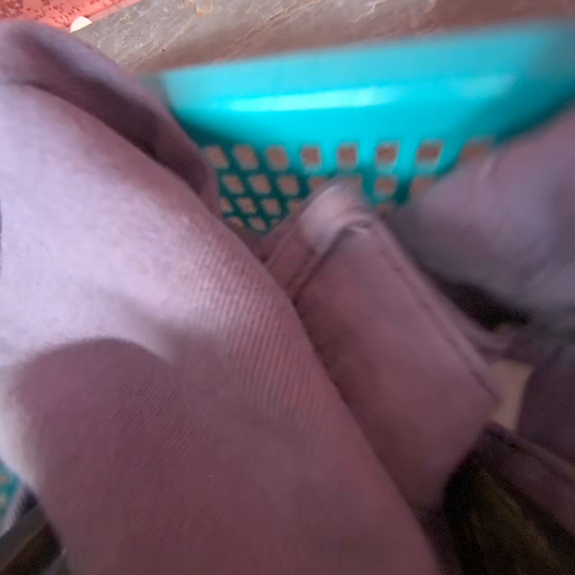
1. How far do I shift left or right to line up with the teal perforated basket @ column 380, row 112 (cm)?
right: 2.7
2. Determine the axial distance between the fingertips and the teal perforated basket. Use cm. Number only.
3.6
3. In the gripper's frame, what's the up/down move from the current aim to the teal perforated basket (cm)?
up: 8.7
